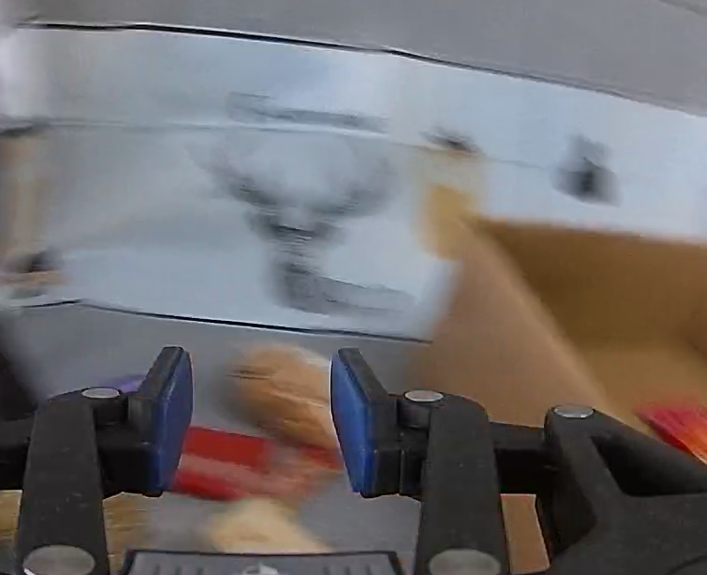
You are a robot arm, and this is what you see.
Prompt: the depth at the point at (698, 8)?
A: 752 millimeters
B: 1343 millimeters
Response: A

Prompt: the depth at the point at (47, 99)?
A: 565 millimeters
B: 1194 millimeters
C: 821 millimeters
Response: A

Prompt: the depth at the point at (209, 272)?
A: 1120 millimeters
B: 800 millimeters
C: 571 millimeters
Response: C

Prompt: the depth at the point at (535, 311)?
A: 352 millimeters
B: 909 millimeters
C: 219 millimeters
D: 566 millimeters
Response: A

